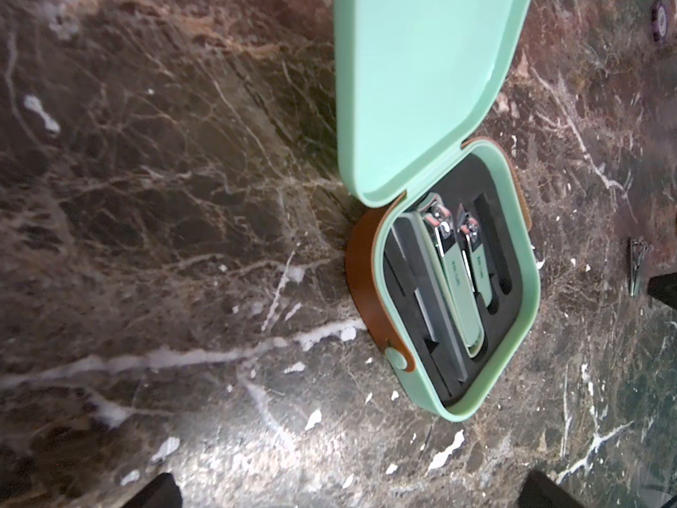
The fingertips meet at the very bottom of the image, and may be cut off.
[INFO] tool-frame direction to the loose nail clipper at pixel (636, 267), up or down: down
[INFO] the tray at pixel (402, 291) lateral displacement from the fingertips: right by 0.9 in
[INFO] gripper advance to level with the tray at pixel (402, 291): 2.8 in
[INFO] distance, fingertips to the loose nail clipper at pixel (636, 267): 15.9 in
